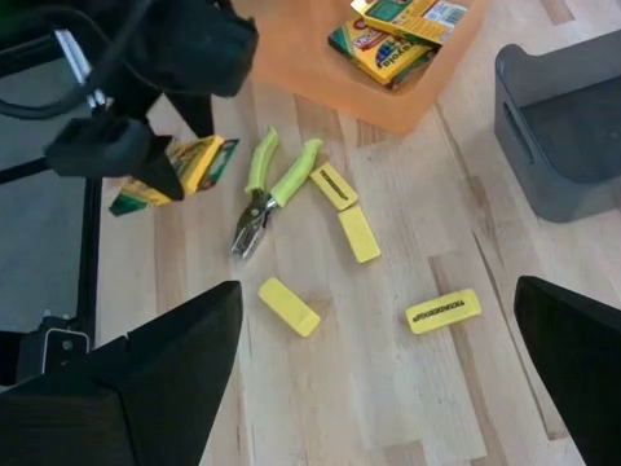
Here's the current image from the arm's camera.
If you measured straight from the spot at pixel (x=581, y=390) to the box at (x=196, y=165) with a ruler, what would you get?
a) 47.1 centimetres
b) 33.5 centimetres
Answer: b
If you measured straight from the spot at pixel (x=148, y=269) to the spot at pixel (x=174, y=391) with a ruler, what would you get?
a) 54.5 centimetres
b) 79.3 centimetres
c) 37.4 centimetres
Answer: c
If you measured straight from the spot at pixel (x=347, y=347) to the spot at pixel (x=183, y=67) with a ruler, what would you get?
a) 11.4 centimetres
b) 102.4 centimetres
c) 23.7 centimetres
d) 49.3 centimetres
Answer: c
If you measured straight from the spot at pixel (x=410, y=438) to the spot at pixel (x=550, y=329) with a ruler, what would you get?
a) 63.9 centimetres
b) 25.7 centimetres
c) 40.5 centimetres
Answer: b
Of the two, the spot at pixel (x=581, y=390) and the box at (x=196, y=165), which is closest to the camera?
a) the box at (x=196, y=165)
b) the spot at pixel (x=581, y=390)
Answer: b
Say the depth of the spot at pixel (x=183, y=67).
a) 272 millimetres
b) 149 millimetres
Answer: a
